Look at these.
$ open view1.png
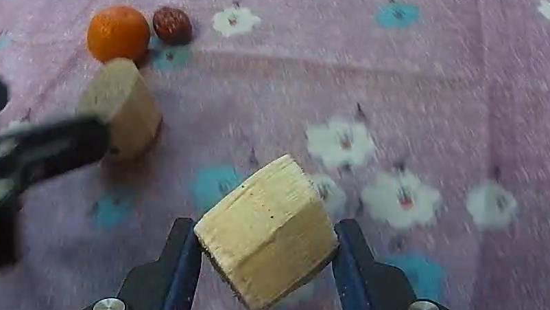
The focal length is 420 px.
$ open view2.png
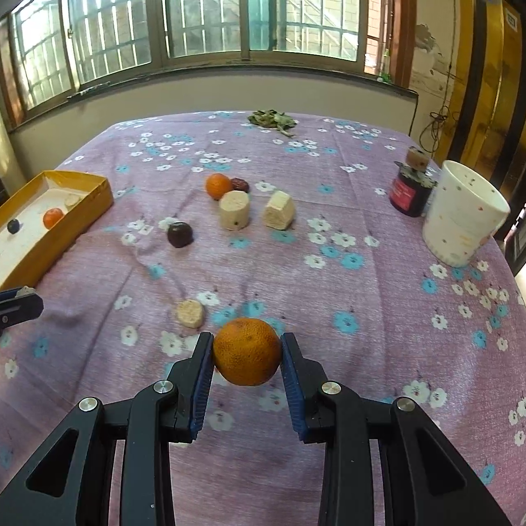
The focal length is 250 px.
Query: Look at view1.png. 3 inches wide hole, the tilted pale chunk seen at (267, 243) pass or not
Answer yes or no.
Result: Yes.
